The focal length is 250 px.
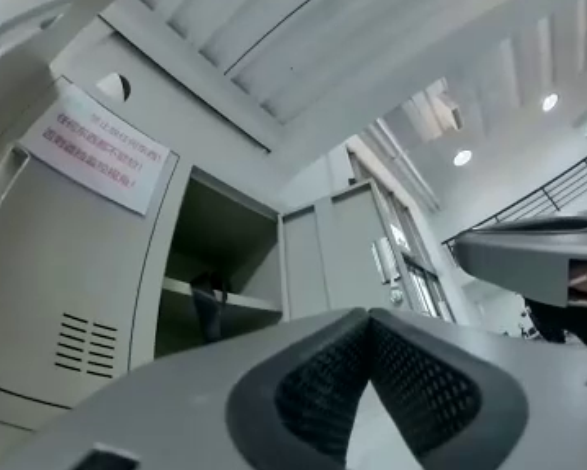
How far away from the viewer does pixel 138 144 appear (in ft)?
1.321

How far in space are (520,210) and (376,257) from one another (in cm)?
643.3

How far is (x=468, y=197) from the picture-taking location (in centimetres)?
510.2

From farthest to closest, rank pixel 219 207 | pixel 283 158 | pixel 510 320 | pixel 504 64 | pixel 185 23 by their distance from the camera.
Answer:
pixel 510 320 → pixel 504 64 → pixel 283 158 → pixel 185 23 → pixel 219 207

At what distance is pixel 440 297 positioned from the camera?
13.510 ft

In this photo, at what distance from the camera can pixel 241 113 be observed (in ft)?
4.268

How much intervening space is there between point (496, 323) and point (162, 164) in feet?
21.015

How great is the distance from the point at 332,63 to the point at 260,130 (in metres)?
0.584

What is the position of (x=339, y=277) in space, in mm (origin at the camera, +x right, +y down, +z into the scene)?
(88, 86, 493)

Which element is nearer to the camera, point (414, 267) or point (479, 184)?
point (414, 267)

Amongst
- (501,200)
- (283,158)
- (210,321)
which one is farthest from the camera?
(501,200)

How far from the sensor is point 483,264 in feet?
0.358

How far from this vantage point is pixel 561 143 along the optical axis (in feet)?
11.577

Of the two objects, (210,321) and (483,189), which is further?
(483,189)

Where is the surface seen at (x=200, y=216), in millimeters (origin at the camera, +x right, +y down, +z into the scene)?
(-228, -39, 619)

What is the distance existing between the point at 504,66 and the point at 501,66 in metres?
0.097

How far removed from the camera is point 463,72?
3.097 m

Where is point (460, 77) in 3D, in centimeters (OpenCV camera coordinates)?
(293.7, -283.7, 318.9)

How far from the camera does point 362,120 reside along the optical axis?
1274 mm

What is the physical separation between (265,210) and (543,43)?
6139mm

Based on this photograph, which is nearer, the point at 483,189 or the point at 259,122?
the point at 259,122

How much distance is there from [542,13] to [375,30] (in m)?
1.008

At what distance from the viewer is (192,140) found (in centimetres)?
111.8
